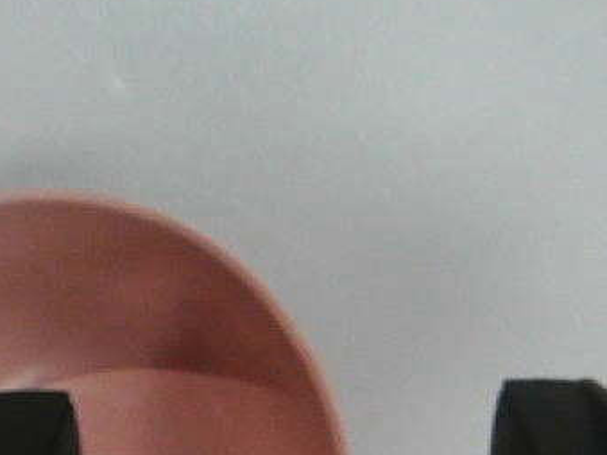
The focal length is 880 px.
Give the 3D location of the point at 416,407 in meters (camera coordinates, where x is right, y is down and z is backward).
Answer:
(0.030, 0.047, -0.235)

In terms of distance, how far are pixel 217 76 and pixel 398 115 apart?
5.2cm

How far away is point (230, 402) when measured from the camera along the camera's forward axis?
22.3cm

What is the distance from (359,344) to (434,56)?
8.3cm

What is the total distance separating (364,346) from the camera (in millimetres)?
237

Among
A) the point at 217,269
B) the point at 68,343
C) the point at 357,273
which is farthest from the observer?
the point at 357,273

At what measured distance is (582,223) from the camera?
241 millimetres

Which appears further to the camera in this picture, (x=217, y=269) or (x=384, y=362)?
(x=384, y=362)

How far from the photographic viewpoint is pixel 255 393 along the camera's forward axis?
0.220m

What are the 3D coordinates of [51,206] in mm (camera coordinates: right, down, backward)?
(-54, -4, -188)

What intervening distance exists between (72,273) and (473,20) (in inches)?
5.16

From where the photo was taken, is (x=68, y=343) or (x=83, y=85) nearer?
(x=68, y=343)

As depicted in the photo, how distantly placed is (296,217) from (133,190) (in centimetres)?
4.6

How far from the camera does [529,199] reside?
242 millimetres

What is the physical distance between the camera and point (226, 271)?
188 millimetres

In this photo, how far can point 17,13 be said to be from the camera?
0.831ft

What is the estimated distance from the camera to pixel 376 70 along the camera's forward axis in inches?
9.79

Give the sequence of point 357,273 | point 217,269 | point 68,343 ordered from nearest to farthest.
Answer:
point 217,269 < point 68,343 < point 357,273

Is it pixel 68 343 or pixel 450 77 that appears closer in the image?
pixel 68 343

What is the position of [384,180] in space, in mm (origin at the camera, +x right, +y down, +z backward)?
(22, -13, -244)

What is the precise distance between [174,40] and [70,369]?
3.81 inches

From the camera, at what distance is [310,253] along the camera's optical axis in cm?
24.2

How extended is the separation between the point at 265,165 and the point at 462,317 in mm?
68
